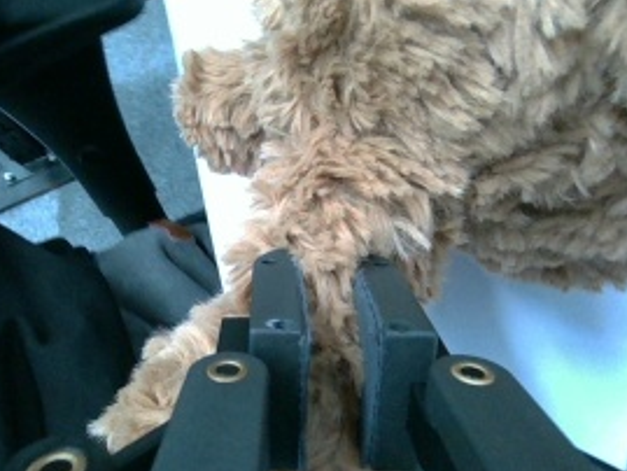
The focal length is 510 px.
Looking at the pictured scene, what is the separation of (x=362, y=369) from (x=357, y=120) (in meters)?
0.047

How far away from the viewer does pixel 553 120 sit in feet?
0.321

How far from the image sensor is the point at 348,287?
96mm

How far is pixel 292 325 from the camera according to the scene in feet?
0.249

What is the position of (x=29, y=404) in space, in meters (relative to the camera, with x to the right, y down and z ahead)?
(-0.143, 0.085, 0.239)

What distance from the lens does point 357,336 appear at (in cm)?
9.5

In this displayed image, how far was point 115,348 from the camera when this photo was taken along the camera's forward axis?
0.273 meters

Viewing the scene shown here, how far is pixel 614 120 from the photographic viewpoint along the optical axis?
0.307 ft

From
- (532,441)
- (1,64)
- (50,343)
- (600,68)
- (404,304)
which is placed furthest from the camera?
(1,64)

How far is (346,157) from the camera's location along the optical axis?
3.97 inches

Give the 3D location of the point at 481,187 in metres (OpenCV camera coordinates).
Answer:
(0.034, -0.010, 0.107)

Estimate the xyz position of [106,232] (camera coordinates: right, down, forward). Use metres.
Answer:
(-0.491, -0.008, 1.161)

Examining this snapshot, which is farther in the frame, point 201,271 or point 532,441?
point 201,271

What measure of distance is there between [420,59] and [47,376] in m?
0.242

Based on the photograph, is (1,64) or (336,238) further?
(1,64)

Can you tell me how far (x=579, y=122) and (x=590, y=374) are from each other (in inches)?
5.04

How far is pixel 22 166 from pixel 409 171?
1.459 metres

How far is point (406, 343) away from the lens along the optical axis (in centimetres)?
7.6

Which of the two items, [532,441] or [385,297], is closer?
[532,441]

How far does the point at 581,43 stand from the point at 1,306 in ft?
0.976

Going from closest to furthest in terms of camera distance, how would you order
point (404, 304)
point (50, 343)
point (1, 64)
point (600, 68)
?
point (404, 304) → point (600, 68) → point (50, 343) → point (1, 64)

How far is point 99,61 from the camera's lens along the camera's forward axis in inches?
15.01

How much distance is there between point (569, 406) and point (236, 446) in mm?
169
